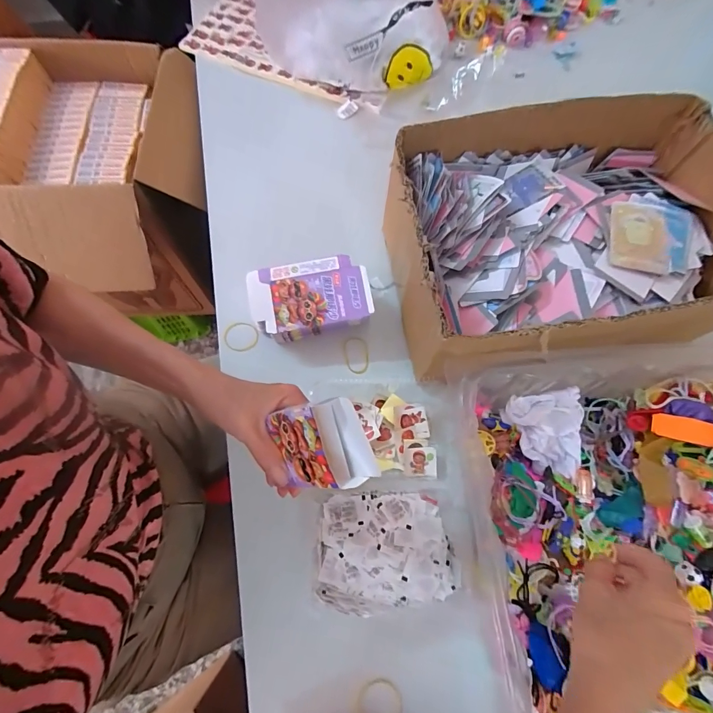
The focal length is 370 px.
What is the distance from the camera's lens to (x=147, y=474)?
1.285 feet

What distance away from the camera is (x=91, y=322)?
34.5cm

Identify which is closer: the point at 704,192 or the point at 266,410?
the point at 266,410

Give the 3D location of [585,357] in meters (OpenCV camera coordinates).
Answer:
(0.229, 0.001, 0.369)

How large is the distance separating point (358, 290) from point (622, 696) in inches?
15.88

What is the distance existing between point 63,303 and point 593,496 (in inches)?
22.10

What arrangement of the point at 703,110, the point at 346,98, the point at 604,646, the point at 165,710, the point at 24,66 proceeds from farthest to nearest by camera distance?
the point at 165,710 → the point at 24,66 → the point at 346,98 → the point at 703,110 → the point at 604,646

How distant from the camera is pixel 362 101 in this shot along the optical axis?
641mm

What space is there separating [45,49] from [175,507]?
3.021 ft

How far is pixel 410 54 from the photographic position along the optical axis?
2.089ft

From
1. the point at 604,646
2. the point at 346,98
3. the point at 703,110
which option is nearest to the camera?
the point at 604,646

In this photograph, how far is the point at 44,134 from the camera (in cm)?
71.7

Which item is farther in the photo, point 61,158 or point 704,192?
point 61,158

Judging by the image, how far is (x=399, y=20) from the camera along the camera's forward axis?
595 mm

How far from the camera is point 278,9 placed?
56.3 centimetres

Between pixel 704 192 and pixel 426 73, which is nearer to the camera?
pixel 704 192

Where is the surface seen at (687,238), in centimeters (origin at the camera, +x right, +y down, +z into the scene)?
(37.9, -13.6, 42.2)

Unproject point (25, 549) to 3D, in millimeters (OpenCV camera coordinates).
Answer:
(-214, 124, 237)

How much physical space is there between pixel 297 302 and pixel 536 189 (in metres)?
0.327

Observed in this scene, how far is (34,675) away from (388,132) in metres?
0.725

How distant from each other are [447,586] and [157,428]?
0.422 metres

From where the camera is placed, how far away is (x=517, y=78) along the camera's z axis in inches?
27.13

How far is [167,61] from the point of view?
71.4 cm
